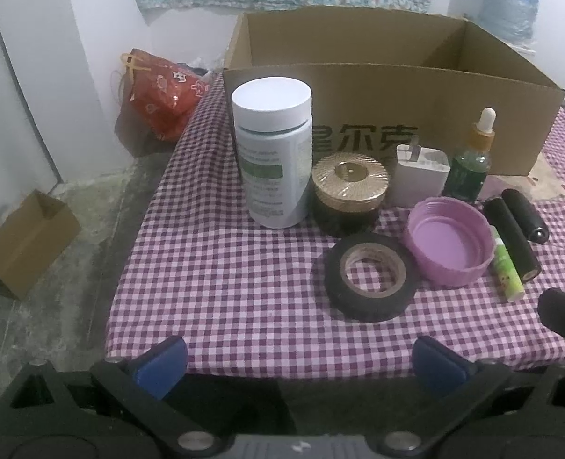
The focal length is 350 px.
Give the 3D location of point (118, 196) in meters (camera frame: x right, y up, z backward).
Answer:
(-0.550, 0.117, -1.089)

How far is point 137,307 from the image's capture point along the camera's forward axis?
24.7cm

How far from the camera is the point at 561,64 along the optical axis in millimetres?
1343

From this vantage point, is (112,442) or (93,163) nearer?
(112,442)

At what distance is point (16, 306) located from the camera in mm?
830

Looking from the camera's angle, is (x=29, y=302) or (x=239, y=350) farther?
(x=29, y=302)

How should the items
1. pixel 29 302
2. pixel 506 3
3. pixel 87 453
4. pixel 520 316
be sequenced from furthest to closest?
pixel 506 3 → pixel 29 302 → pixel 520 316 → pixel 87 453

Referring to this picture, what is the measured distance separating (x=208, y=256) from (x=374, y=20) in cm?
37.9

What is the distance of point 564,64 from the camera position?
1.343 metres

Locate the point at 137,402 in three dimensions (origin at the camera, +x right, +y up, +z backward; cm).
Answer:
(-3.5, -4.0, -7.1)

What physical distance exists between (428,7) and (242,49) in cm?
141.0

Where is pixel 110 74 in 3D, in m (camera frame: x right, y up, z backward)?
(-0.589, 0.538, -1.021)

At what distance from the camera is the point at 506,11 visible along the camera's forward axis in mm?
1072

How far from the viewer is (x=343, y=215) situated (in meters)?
0.263

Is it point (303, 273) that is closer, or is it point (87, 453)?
point (87, 453)

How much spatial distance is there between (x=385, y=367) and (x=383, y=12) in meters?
0.434

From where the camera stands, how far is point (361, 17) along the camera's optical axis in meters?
0.404

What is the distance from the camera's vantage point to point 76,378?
0.081 metres

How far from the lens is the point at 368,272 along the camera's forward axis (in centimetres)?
25.9

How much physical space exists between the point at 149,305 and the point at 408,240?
0.200m

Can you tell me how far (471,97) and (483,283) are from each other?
0.159 m

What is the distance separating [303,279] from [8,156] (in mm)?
1221

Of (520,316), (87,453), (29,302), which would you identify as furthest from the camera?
(29,302)
